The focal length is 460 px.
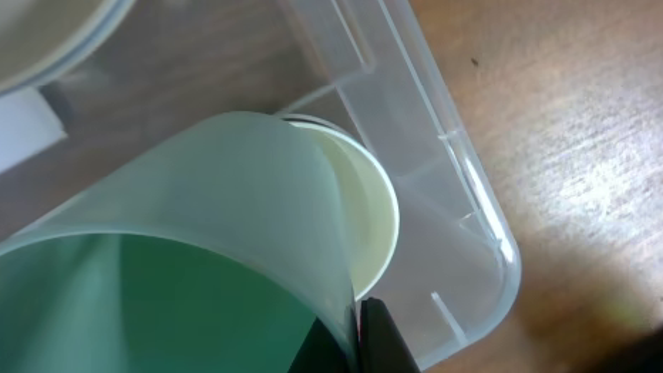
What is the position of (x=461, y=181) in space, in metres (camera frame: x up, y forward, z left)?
(0.003, 0.295, -0.084)

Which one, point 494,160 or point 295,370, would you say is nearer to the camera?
point 295,370

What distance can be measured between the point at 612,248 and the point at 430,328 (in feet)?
0.469

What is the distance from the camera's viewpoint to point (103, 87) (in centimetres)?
25.8

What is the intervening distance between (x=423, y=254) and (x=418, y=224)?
2.1 centimetres

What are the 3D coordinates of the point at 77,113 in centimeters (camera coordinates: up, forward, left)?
(4.1, 25.9, 13.9)

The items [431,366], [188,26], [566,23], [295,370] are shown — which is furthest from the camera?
[431,366]

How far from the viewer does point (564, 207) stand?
1.009 ft

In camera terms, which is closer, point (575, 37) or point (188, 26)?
point (188, 26)

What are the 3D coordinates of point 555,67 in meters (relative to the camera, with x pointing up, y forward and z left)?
(0.076, 0.282, -0.143)

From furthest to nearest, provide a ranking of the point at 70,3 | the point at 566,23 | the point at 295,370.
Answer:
the point at 566,23
the point at 70,3
the point at 295,370

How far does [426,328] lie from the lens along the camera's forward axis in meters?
0.318

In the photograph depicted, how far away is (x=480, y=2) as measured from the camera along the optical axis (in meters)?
0.266

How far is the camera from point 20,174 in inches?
10.43

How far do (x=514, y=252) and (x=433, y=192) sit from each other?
74 millimetres

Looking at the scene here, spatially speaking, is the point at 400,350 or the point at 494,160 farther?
the point at 494,160

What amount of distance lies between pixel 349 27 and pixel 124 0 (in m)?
0.120

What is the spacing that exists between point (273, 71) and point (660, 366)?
13.87 inches

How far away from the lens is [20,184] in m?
0.266

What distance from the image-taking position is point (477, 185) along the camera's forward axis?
0.297 metres

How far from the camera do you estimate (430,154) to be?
0.288 m

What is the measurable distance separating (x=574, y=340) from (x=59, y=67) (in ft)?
1.193

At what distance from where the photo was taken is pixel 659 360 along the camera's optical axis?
0.341m
